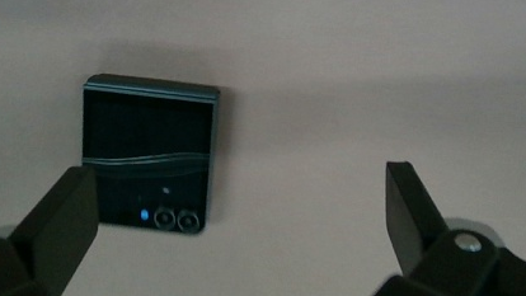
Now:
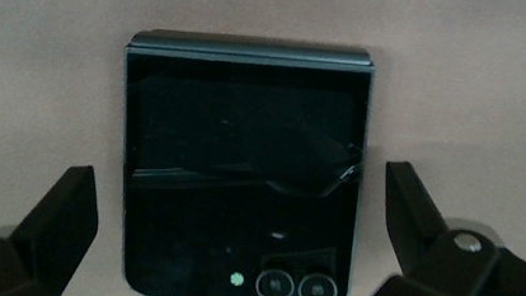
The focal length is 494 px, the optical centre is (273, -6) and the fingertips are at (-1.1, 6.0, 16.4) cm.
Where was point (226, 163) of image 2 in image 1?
[137, 151]
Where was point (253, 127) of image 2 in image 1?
[152, 131]
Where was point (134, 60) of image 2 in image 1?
[87, 93]
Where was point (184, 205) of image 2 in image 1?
[115, 173]
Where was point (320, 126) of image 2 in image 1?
[188, 131]
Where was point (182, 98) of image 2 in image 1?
[113, 113]
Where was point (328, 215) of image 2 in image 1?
[193, 179]
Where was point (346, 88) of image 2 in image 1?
[201, 111]
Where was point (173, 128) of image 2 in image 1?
[108, 130]
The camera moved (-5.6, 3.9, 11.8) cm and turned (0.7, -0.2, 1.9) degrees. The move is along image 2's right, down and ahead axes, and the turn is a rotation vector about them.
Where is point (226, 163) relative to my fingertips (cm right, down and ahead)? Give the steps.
Same point in image 1: (137, 151)
Lens distortion: small
Corrected for the turn = (137, 151) rotated by (-0.7, 0.2, -1.9) degrees = (144, 162)
Parallax in x = 144 - 226 = -82 px
Pixels from centre = 144 - 273 = -129 px
Depth = (focal length · move right - pixels from centre · move ahead) / parallax = (494 · (-5.6) - (-129) · 11.8) / (-82) = (-2766.4 - (-1522.2)) / (-82) = -1244.2 / (-82) = 15.2 cm
Right of the camera = (x - centre x) · depth / focal length = (226 - 273) · 15.2 / 494 = -1.4 cm
Down from the camera = (y - centre y) · depth / focal length = (163 - (-6)) · 15.2 / 494 = 5.2 cm
From the fingertips = (right, down, depth) - fingertips = (-1.4, 5.2, 15.2) - (-1.1, 6.0, 16.4) = (-0.3, -0.8, -1.2) cm
Would the fingertips close on that exact spot? yes
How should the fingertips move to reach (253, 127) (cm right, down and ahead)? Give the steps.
Same point in image 1: (152, 131)
Lens distortion: small
Corrected for the turn = (152, 131) rotated by (-0.7, 0.2, -1.9) degrees = (158, 141)
Parallax in x = 158 - 253 = -95 px
Pixels from centre = 158 - 273 = -115 px
Depth = (focal length · move right - pixels from centre · move ahead) / parallax = (494 · (-5.6) - (-115) · 11.8) / (-95) = (-2766.4 - (-1357)) / (-95) = -1409.4 / (-95) = 14.8 cm
Right of the camera = (x - centre x) · depth / focal length = (253 - 273) · 14.8 / 494 = -0.6 cm
Down from the camera = (y - centre y) · depth / focal length = (127 - (-6)) · 14.8 / 494 = 4.0 cm
From the fingertips = (right, down, depth) - fingertips = (-0.6, 4.0, 14.8) - (-1.1, 6.0, 16.4) = (0.5, -2.0, -1.6) cm
Would the fingertips close on that exact spot? no
